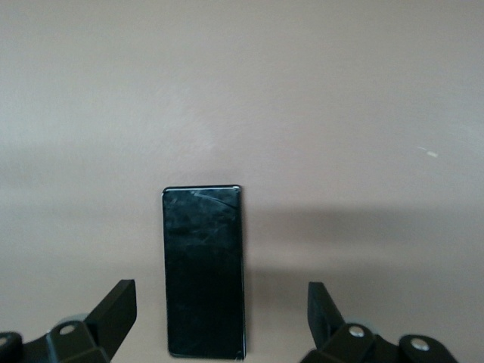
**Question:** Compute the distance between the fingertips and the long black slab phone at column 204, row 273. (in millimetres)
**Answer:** 100

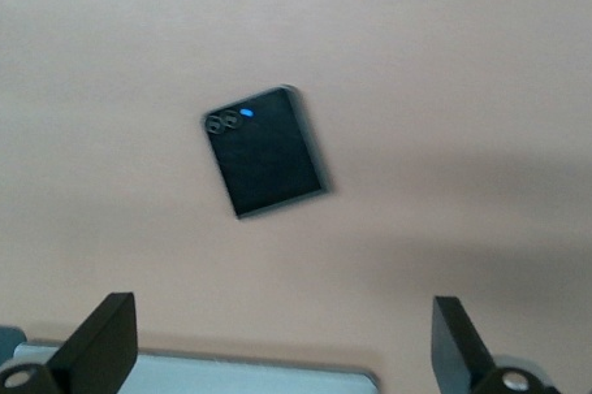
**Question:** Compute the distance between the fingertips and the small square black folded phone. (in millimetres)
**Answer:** 206

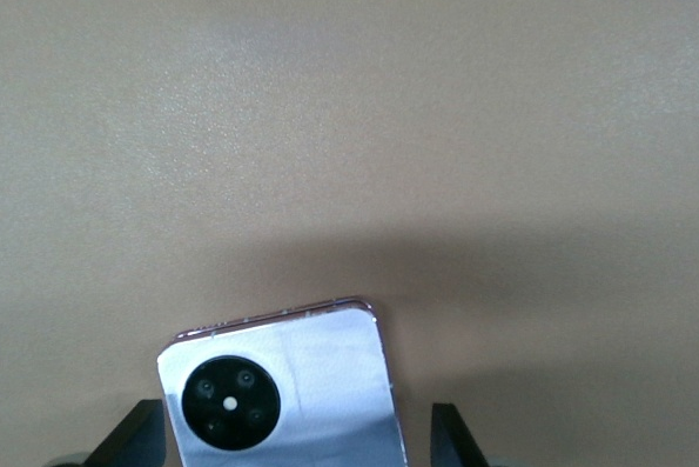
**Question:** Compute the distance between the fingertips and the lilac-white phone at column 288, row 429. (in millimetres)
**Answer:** 15

